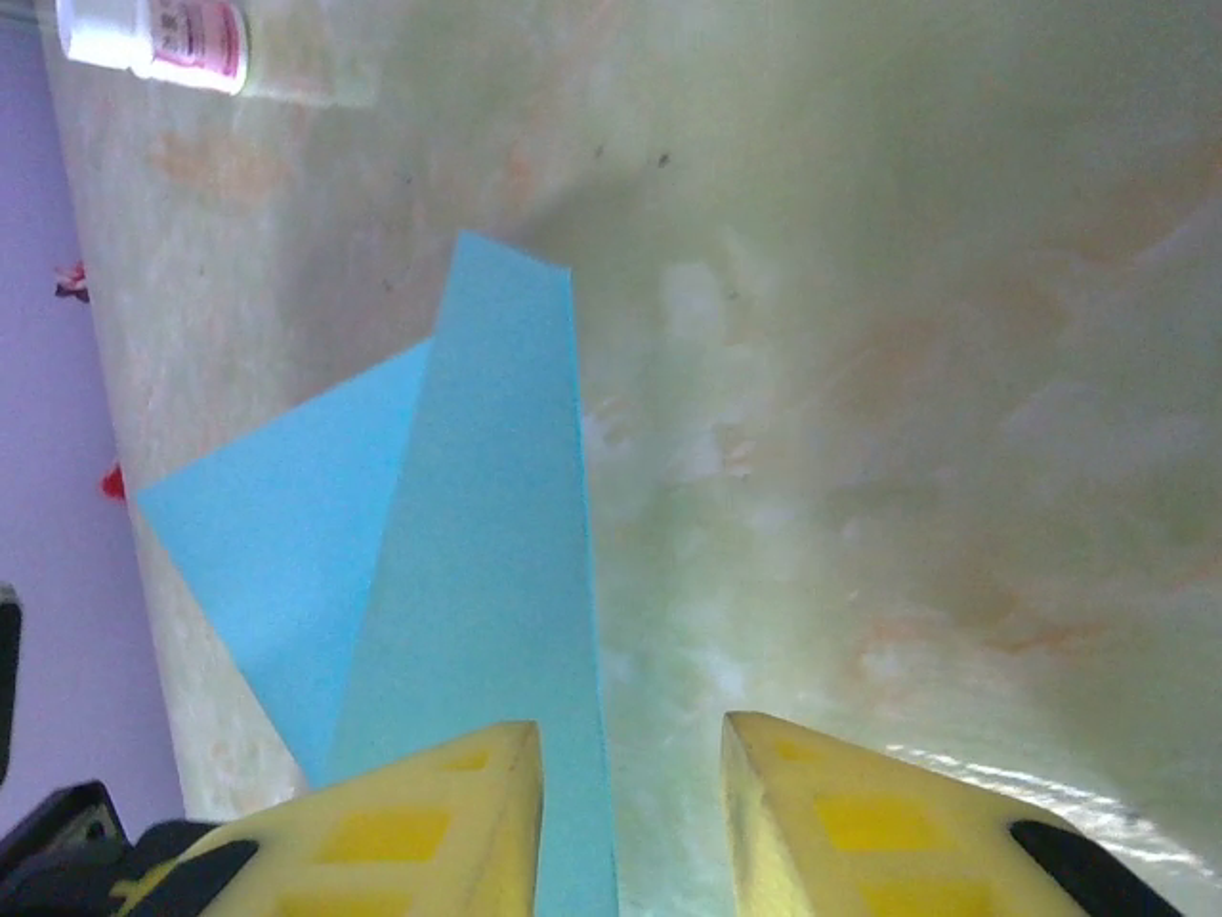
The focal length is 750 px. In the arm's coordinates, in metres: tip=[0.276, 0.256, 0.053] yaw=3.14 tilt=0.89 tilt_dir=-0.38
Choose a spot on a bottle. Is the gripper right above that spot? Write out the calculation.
Bottle: pixel (188, 42)
Spot straight below the gripper: (819, 659)
Gap right in the image ≈ -0.226 m
Gap up in the image ≈ 0.157 m
Image right, in the arm's axes = (cos(yaw), sin(yaw)) = (cos(3.14), sin(3.14)) = (-1.000, 0.002)
Image up, in the arm's axes = (-sin(yaw), cos(yaw)) = (-0.002, -1.000)
Move = gap right * image right + gap up * image up = -0.226 * (-1.000, 0.002) + 0.157 * (-0.002, -1.000) = (0.226, -0.157) m
New position = tip + move = (0.276, 0.256) + (0.226, -0.157) = (0.502, 0.099) m
Length of the move = sqrt(0.226^2 + (-0.157)^2) = 0.275 m
Lined up (within 0.02 m)? 0.275 >= 0.02, so no
